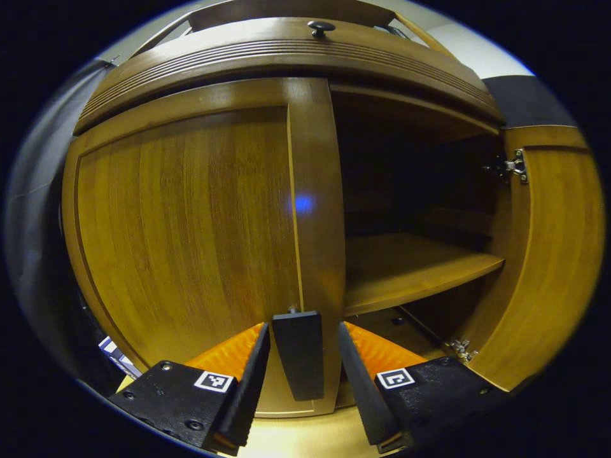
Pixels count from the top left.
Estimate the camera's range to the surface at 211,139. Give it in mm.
115
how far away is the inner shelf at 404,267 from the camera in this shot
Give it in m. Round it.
0.23
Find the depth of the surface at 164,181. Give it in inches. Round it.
5
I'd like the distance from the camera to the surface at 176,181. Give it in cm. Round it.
12
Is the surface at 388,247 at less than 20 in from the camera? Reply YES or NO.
YES
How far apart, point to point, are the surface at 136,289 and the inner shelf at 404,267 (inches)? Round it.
11
